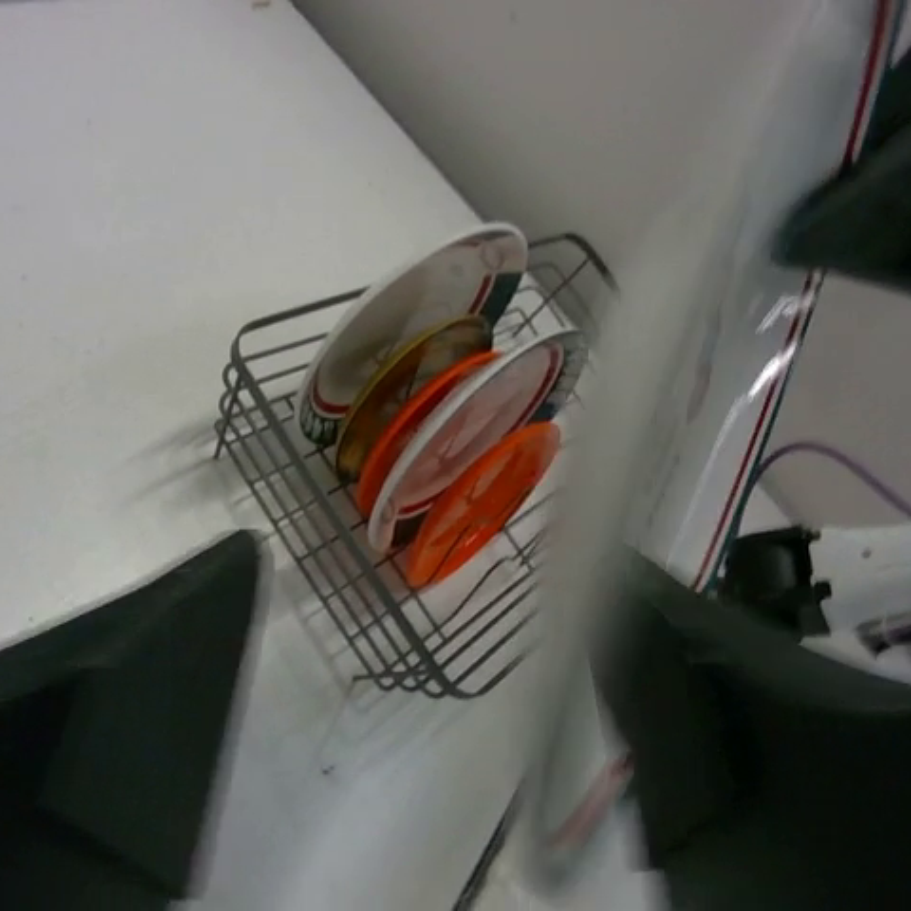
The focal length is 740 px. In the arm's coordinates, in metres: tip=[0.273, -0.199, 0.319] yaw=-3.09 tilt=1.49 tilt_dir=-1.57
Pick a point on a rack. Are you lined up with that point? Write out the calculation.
Rack: at (283, 513)
Spot straight below the gripper: (102, 791)
Error right in the image ≈ 0.073 m
Error up in the image ≈ 0.183 m
Image right, in the arm's axes = (cos(yaw), sin(yaw)) = (cos(-3.09), sin(-3.09)) = (-0.999, -0.052)
Image up, in the arm's axes = (-sin(yaw), cos(yaw)) = (0.052, -0.999)
Move = error right × image right + error up × image up = 0.073 × (-0.999, -0.052) + 0.183 × (0.052, -0.999) = (-0.063, -0.187) m
Goal = tip + move = (0.273, -0.199) + (-0.063, -0.187) = (0.210, -0.386) m
Length of the move = √((-0.063)² + (-0.187)²) = 0.197 m
Lined up (within 0.02 m)? 0.197 ≥ 0.02, so no
